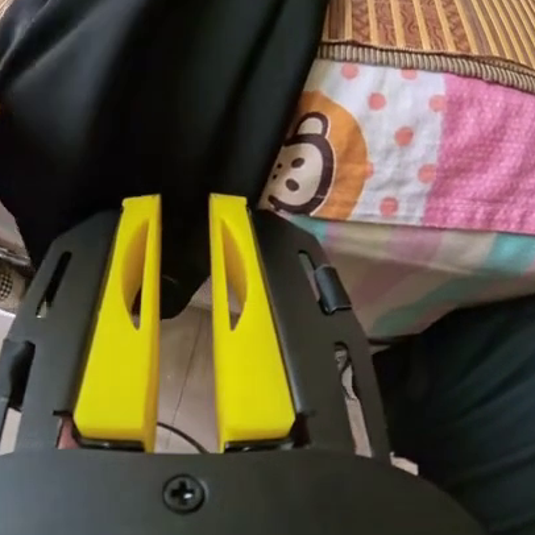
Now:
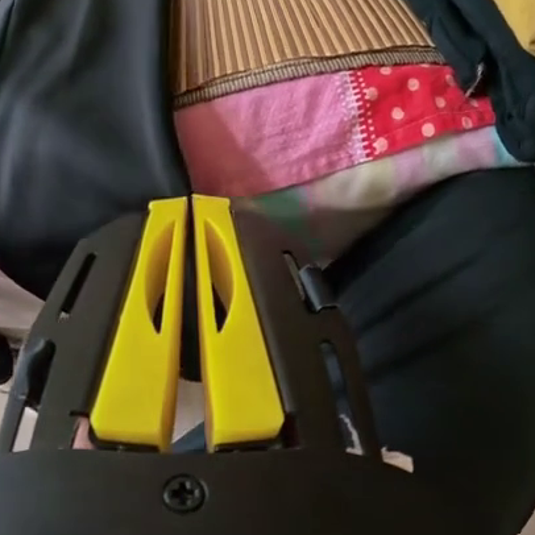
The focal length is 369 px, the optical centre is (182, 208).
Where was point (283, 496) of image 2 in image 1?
on the gripper
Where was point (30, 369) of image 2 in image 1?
on the gripper
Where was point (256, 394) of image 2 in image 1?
moved
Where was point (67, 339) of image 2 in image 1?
on the gripper
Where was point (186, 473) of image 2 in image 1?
on the gripper
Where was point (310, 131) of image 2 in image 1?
out of view
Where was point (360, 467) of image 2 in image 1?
on the gripper
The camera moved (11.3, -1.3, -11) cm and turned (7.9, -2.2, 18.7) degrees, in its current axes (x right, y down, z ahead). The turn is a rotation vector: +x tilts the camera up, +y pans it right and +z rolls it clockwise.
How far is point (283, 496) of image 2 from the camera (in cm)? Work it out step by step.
In image 1: it moves with the camera, so can't triangulate
Estimated depth ≈ 4.3 cm
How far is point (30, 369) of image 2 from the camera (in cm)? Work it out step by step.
In image 1: it moves with the camera, so can't triangulate
Estimated depth ≈ 6.8 cm
